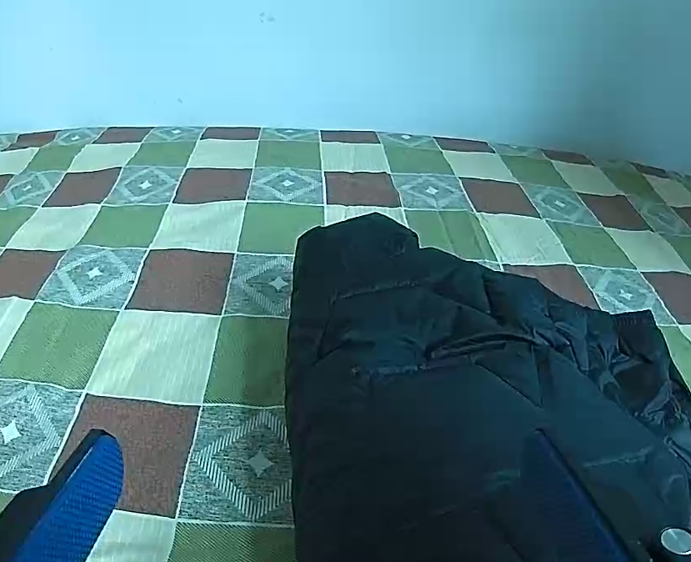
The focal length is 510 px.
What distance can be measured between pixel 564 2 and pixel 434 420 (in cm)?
88.7

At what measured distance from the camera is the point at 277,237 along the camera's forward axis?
0.597m

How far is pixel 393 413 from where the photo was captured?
272 mm

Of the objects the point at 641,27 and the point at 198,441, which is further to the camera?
the point at 641,27

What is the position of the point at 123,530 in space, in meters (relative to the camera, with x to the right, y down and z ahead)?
(-0.141, 0.160, 0.281)

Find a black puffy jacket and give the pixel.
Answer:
(448, 424)

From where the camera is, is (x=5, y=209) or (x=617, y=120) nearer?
(x=5, y=209)

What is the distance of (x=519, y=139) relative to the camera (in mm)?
938

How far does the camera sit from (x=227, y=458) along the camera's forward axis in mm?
348

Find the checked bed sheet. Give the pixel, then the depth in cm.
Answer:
(73, 274), 51.4 cm

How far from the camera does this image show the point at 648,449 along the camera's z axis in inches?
9.45

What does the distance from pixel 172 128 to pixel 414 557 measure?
885 millimetres

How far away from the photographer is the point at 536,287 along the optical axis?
36.4 centimetres

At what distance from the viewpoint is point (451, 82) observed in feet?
2.931

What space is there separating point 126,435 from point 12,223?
0.438 m

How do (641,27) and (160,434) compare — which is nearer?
(160,434)

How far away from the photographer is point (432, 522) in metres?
0.212

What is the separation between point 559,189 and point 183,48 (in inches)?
27.97

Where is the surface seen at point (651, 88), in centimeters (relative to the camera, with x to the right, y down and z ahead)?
(63.3, -39.9, 87.5)
